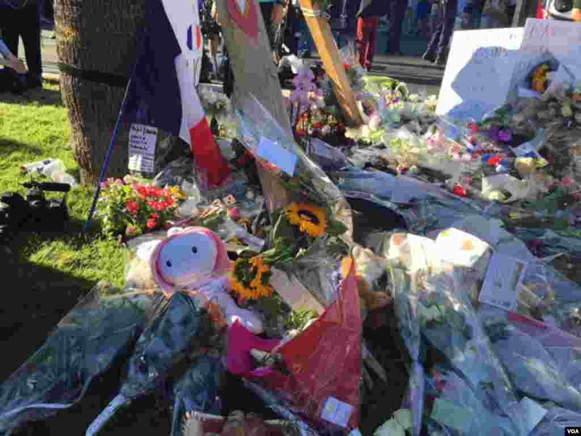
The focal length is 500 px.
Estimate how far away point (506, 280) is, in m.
2.16
